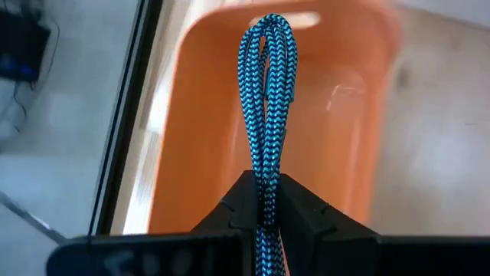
Lining the jaws up with the orange bin at (347, 46) requires a translation of 5.8cm to the right and 5.8cm up.
Ignoring sideways offset, the orange bin at (347, 46) is ahead of the fingertips along the approach axis by 8.4cm.
